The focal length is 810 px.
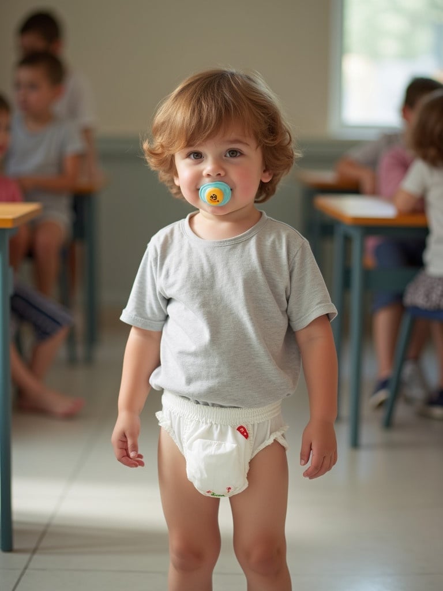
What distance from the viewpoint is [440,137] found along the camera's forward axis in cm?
230

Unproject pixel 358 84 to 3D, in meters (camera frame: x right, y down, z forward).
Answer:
(0.76, -1.17, 4.47)

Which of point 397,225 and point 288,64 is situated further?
point 288,64

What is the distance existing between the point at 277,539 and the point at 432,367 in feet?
7.61

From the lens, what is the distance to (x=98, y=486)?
6.89 feet

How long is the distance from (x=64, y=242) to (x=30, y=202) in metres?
0.21

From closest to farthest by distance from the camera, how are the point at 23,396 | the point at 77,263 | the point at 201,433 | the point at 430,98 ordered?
the point at 201,433, the point at 430,98, the point at 23,396, the point at 77,263

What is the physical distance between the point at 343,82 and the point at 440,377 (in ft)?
7.32

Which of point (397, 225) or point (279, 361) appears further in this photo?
point (397, 225)

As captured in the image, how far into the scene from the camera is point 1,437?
5.59 feet

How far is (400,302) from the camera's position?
288cm

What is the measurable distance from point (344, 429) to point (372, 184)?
1.16m

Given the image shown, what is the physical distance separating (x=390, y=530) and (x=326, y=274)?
269cm

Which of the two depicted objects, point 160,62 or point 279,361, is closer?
point 279,361

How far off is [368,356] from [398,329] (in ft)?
2.28

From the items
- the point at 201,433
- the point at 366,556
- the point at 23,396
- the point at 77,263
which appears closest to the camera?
the point at 201,433

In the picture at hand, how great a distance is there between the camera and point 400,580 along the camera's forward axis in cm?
162

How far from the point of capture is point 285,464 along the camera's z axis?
1254mm

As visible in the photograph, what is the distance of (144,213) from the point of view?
14.8 feet

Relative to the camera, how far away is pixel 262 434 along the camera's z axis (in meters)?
1.23

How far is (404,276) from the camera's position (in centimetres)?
261

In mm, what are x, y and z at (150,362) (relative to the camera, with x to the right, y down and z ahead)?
(-116, 109, 1322)

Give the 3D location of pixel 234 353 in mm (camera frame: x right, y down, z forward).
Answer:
(19, 86, 1203)
